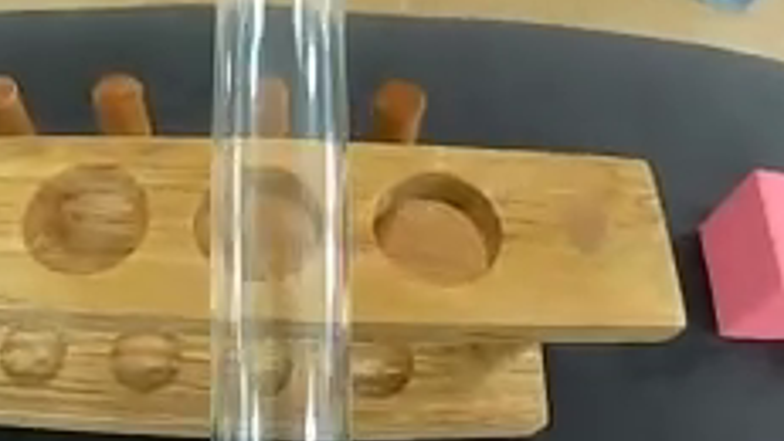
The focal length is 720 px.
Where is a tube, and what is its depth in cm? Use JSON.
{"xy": [283, 378], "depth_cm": 9.8}
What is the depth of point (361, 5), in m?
1.297
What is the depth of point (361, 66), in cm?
24.2
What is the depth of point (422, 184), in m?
0.124
